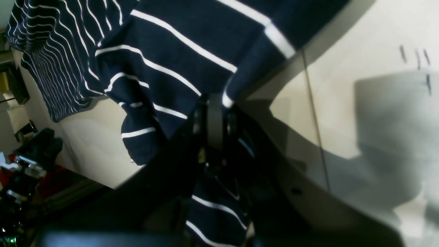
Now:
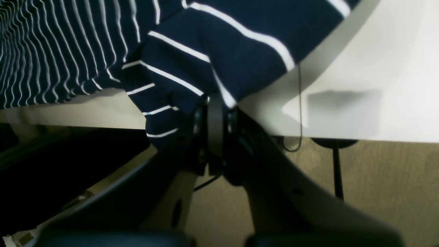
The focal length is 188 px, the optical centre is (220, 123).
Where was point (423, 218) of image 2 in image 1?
out of view
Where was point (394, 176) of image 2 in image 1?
out of view
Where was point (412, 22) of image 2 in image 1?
out of view
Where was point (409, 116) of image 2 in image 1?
out of view
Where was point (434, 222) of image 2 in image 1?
out of view
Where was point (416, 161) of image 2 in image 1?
out of view
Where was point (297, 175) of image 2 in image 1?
on the gripper
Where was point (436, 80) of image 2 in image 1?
out of view
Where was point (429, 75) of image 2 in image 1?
out of view
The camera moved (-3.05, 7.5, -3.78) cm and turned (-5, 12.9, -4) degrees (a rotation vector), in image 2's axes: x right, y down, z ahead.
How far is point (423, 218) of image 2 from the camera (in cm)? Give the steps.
Match in image 1: out of view, so can't triangulate
Depth: about 81.7 cm
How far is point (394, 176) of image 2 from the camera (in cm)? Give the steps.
Match in image 1: out of view, so can't triangulate
Depth: about 81.1 cm
